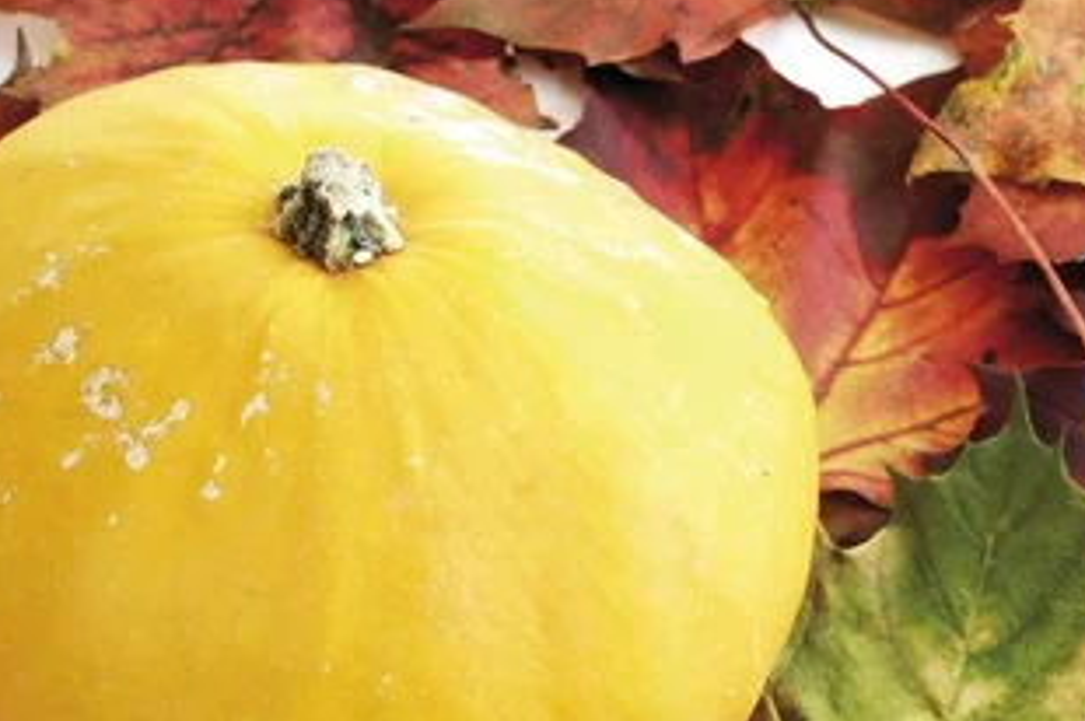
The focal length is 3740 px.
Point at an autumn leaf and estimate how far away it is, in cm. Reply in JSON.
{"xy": [831, 260], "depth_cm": 72.2}
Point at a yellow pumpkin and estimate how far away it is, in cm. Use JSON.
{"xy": [320, 498], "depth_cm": 59.7}
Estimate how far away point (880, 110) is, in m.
0.739
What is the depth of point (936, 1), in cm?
75.8
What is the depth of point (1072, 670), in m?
0.652
